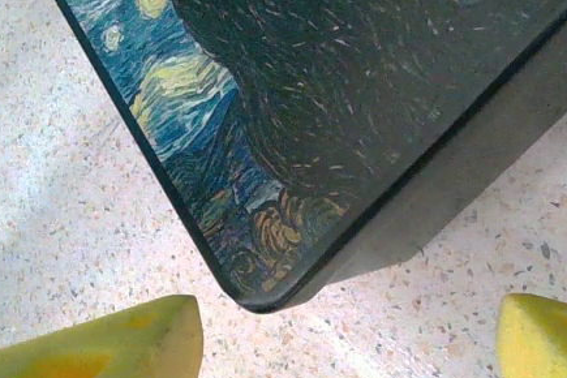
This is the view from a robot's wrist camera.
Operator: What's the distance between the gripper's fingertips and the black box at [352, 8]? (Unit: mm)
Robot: About 69 millimeters
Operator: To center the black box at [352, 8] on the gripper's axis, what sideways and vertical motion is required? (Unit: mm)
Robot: Right 1 millimeter, up 45 millimeters
